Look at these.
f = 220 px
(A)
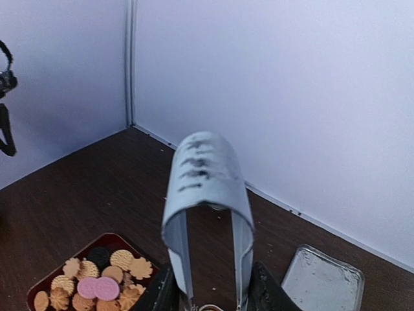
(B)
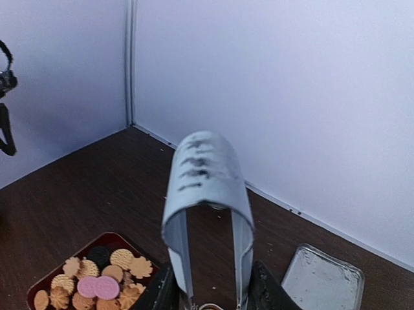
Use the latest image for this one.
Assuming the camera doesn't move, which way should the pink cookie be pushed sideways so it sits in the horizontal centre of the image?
right
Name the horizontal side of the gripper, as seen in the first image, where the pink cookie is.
left
